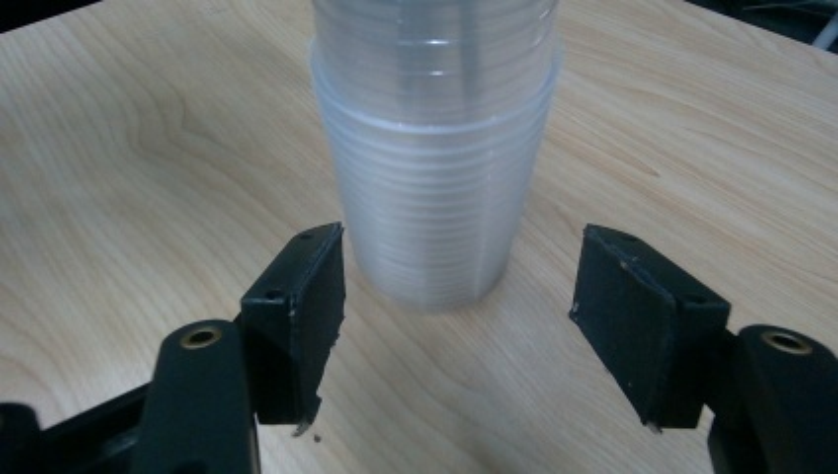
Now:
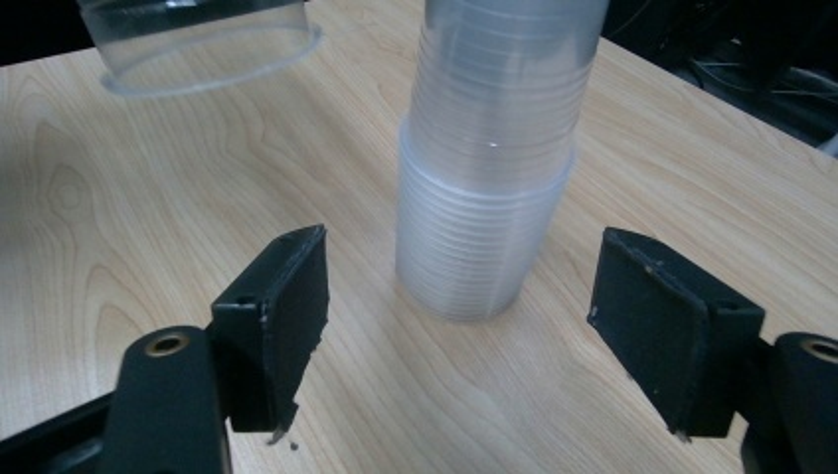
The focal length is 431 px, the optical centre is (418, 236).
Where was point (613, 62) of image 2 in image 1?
out of view
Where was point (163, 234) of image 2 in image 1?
[66, 256]
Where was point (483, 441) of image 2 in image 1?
[485, 456]
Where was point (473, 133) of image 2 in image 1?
[407, 59]
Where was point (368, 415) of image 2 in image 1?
[340, 447]
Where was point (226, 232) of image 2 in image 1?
[145, 242]
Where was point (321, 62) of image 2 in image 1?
[245, 25]
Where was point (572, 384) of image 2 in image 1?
[584, 366]
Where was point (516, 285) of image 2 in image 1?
[502, 257]
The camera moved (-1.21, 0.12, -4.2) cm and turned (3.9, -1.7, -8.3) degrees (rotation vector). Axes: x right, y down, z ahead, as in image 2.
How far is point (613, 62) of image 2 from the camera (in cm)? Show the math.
Same point in image 1: out of view, so can't triangulate
Estimated depth ≈ 40.7 cm
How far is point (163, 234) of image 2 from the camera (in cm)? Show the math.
Same point in image 1: (66, 256)
Lens distortion: small
Without the rotation = (66, 256) rotated by (-3.9, 1.7, 8.3) degrees = (85, 235)
Parallax in x = 85 − 163 = -78 px
Pixels from centre = 85 − 418 = -333 px
Depth = (focal length × move right − pixels from centre × move ahead) ÷ parallax = (431 × (-1.21) − (-333) × (-4.2)) ÷ (-78) = (-521.51 − 1398.6) ÷ (-78) = -1920.11 ÷ (-78) = 24.6 cm
